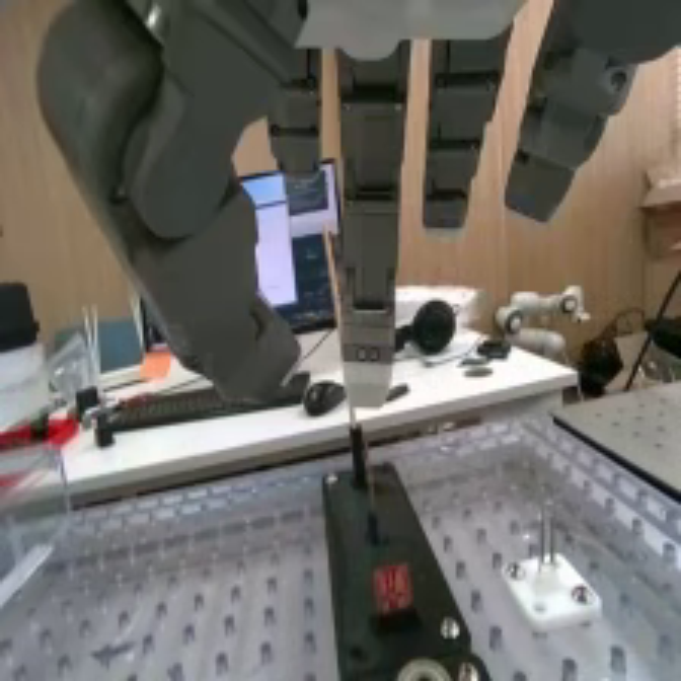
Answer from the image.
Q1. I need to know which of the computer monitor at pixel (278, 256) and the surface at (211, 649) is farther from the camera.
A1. I'd go with the computer monitor at pixel (278, 256).

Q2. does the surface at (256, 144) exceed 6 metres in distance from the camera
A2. no

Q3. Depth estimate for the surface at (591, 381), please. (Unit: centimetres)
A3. It's 275.7 centimetres away.

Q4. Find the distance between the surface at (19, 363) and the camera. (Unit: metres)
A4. Estimated at 1.150 metres.

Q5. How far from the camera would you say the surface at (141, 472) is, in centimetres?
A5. The surface at (141, 472) sits about 68.3 centimetres away.

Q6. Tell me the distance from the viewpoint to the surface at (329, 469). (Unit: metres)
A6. It's roughly 0.416 metres from the lens.

